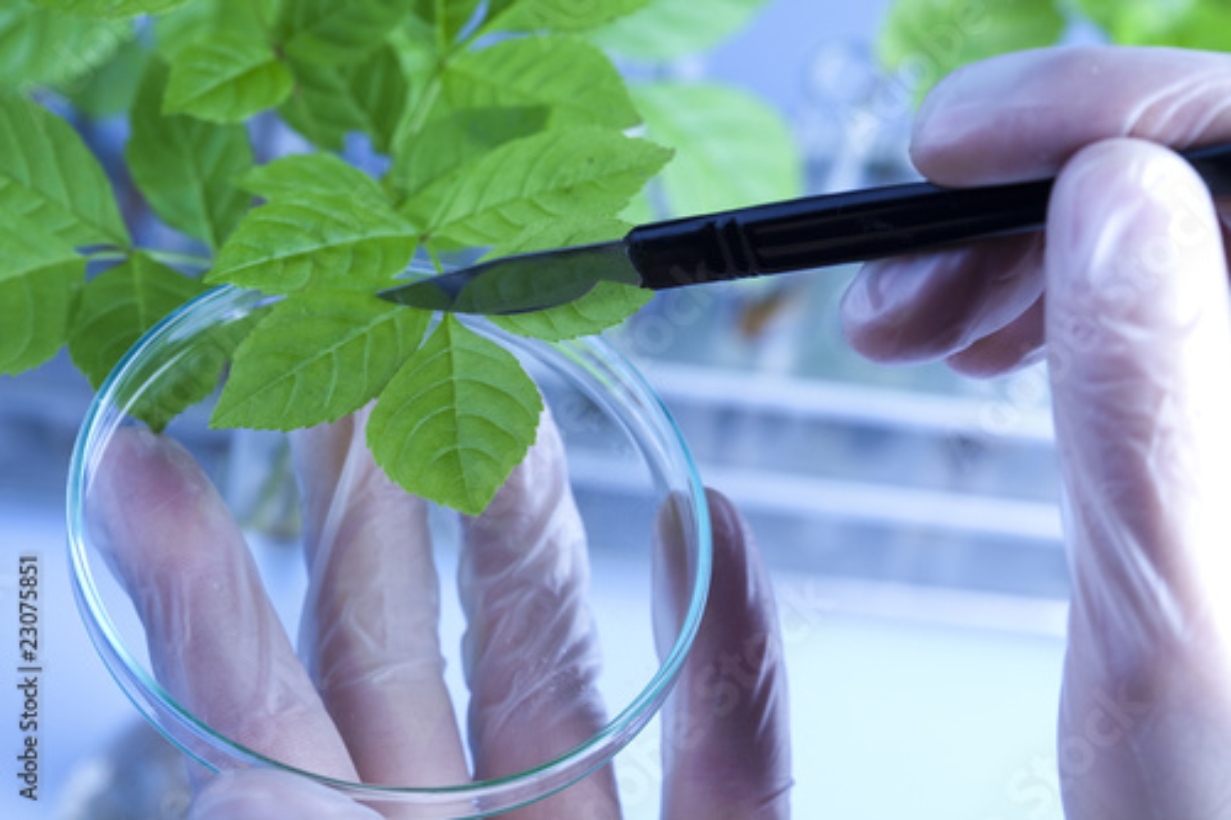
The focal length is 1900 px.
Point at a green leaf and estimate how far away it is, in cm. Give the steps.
Position in the image: (542, 183)
Edge pixels: (412, 205), (668, 151)
Apparent size = sqrt((668 - 412)^2 + (205 - 151)^2) = 262 px
True size: about 3.5 cm
Distance = focal length * true size / apparent size = 1900 * 3.5 / 262 = 25.4 cm
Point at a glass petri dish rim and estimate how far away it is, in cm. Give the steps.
Position in the image: (441, 799)
Edge pixels: (67, 538), (697, 626)
Apparent size = sqrt((697 - 67)^2 + (626 - 538)^2) = 636 px
True size: about 8.9 cm
Distance = focal length * true size / apparent size = 1900 * 8.9 / 636 = 26.6 cm
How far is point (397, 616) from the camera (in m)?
0.299
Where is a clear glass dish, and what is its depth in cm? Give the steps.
Position in the image: (269, 520)
Edge pixels: (67, 510), (707, 579)
Apparent size = sqrt((707 - 67)^2 + (579 - 510)^2) = 644 px
True size: about 10.1 cm
Distance = focal length * true size / apparent size = 1900 * 10.1 / 644 = 29.8 cm
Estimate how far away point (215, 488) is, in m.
0.292
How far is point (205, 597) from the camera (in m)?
0.285
